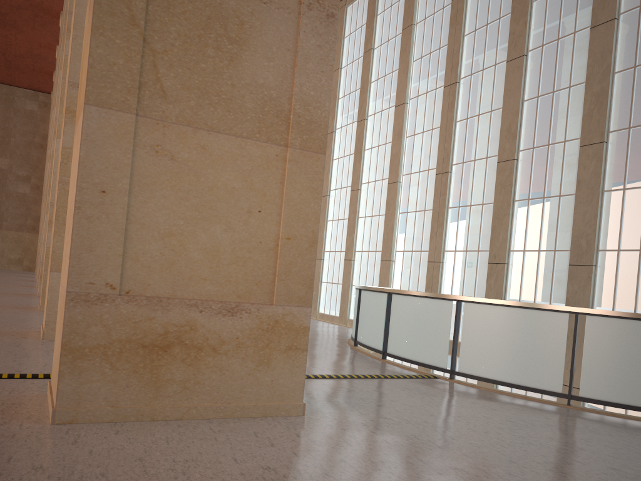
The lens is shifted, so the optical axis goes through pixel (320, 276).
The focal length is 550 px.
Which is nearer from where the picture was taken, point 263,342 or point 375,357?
point 263,342

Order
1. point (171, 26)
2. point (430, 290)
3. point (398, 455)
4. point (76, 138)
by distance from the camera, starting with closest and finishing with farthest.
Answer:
point (398, 455)
point (171, 26)
point (76, 138)
point (430, 290)

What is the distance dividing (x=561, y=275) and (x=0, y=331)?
15126mm

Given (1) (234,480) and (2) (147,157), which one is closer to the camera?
(1) (234,480)

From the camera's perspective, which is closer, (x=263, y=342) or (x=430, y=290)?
(x=263, y=342)

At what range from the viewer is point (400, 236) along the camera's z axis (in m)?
24.2

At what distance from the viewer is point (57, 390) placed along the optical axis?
606 centimetres

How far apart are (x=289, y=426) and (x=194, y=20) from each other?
504cm

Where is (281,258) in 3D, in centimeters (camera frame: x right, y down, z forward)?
(-51, -24, 723)

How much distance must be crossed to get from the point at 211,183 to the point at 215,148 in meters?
0.43

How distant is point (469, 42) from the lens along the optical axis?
2127 centimetres

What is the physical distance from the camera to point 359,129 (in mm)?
27801

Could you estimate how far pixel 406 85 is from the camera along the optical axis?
964 inches

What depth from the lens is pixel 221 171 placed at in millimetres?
6844

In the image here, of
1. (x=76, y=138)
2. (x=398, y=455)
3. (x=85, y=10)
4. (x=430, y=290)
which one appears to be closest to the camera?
(x=398, y=455)

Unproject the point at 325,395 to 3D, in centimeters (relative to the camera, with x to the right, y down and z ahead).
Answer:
(9, 190, 887)

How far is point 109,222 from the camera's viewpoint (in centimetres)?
624

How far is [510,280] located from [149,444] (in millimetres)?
15198

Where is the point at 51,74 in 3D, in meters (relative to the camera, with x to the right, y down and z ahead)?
(-23.29, -17.50, 47.86)

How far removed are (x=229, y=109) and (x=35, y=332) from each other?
28.8 ft

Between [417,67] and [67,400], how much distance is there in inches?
866

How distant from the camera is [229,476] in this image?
4.99 metres

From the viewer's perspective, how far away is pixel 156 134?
647cm
